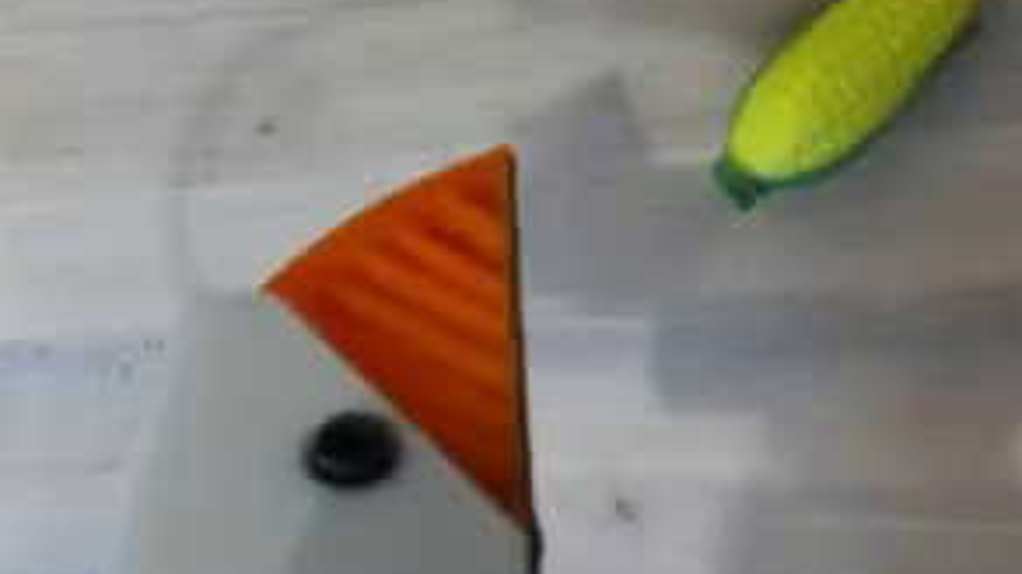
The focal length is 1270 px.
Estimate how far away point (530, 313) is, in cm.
39.0
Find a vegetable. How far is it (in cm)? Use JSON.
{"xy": [848, 68], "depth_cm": 34.3}
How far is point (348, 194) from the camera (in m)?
0.399
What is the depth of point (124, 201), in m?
0.412
